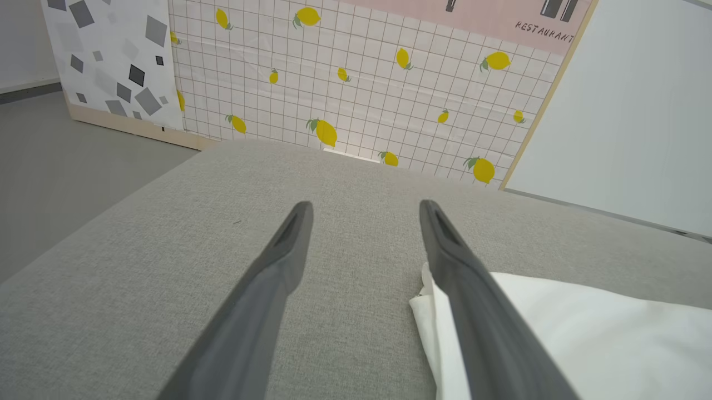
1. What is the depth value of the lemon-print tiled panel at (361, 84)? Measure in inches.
As far as I can tell, the lemon-print tiled panel at (361, 84) is 35.7 in from the camera.
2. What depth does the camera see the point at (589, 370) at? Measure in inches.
The point at (589, 370) sits 8.5 in from the camera.
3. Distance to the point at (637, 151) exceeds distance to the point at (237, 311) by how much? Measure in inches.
The offset in depth of the point at (637, 151) relative to the point at (237, 311) is 37.7 in.
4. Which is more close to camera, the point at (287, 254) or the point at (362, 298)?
Of the two, the point at (287, 254) and the point at (362, 298), the one nearest the camera is the point at (287, 254).
